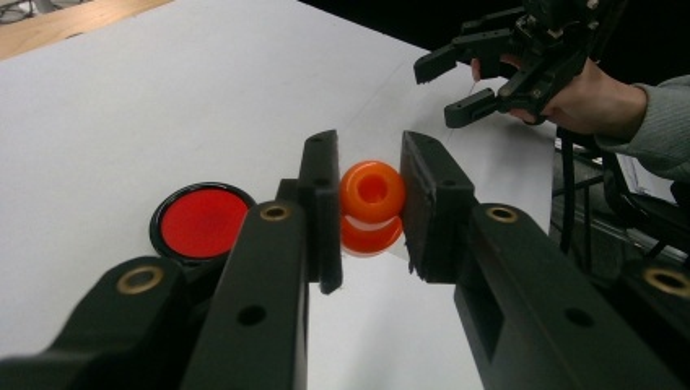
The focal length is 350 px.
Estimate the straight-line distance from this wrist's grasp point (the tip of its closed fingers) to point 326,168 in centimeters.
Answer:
2.0

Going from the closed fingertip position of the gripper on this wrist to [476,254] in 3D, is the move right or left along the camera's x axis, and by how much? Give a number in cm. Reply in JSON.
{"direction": "right", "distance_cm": 2.3}

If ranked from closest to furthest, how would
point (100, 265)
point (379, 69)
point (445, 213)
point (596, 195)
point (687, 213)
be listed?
point (445, 213)
point (100, 265)
point (379, 69)
point (687, 213)
point (596, 195)

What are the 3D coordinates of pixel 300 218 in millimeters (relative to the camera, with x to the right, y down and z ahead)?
(-10, 5, 76)

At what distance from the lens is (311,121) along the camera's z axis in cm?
33.6

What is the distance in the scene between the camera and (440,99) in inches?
15.90

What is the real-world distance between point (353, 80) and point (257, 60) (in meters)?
0.109

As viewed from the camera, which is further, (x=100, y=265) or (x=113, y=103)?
(x=113, y=103)

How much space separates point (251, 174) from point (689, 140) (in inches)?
14.58

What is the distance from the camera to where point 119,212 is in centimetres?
23.6

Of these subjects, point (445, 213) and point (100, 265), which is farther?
point (100, 265)

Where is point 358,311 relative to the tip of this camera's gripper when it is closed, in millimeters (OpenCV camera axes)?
(4, 77, 112)

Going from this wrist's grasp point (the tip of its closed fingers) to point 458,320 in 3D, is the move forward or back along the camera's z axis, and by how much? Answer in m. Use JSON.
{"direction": "forward", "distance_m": 0.119}

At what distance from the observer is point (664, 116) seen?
0.982 feet

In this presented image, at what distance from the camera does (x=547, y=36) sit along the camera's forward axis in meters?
0.280

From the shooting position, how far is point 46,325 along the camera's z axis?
0.184 metres

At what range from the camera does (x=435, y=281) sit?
91mm

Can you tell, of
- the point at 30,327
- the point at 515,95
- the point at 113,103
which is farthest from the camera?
the point at 113,103

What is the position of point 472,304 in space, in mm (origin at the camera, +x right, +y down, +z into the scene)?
(28, 24, 78)

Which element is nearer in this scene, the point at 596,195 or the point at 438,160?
the point at 438,160

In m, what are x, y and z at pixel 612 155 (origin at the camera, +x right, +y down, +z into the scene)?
(0.611, -0.092, 0.800)

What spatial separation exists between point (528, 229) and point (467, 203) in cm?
1.5

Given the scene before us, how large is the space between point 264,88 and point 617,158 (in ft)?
2.689

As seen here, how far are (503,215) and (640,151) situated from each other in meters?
0.339

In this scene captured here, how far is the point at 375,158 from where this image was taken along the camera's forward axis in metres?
0.317

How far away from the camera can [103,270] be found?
0.683 ft

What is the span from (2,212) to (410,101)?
35.3cm
